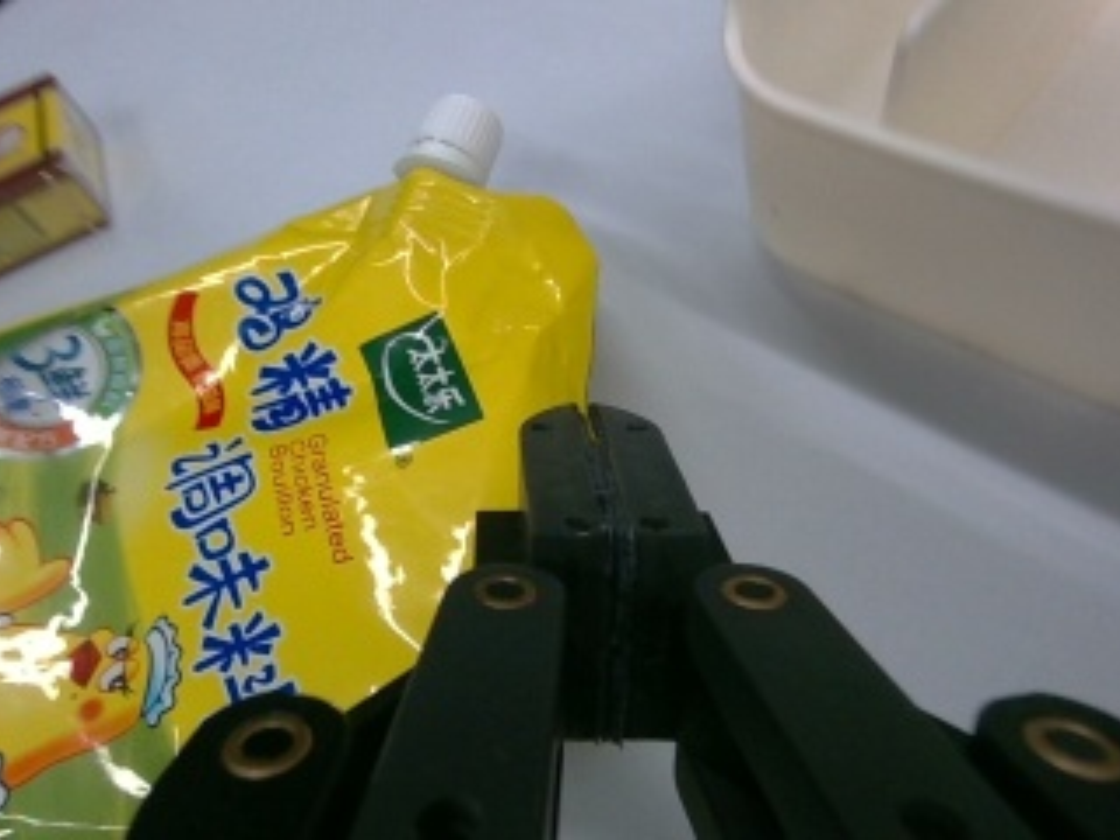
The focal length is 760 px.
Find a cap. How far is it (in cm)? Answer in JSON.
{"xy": [460, 141], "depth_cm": 18.6}
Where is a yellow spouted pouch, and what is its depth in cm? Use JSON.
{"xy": [124, 516], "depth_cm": 15.3}
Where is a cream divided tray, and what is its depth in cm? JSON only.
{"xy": [1006, 145], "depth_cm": 17.2}
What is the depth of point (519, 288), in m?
0.16
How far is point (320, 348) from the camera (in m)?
0.16
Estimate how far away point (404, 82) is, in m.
0.24
